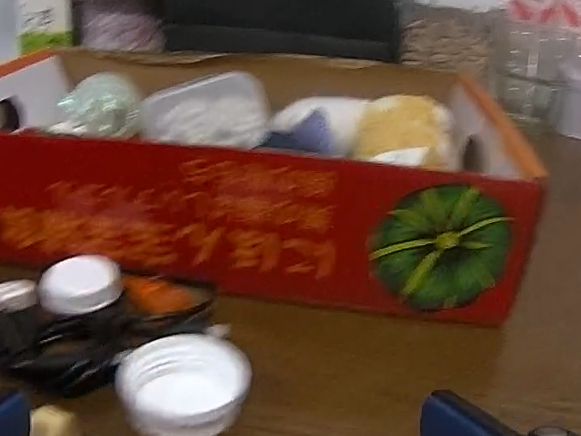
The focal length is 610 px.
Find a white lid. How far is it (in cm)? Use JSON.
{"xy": [88, 281], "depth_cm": 25.0}
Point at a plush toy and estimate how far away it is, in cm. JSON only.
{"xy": [405, 131], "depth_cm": 33.3}
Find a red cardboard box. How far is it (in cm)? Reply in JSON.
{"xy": [405, 241], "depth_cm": 24.2}
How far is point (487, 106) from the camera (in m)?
0.330
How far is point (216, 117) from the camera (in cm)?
32.9
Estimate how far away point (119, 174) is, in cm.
25.4
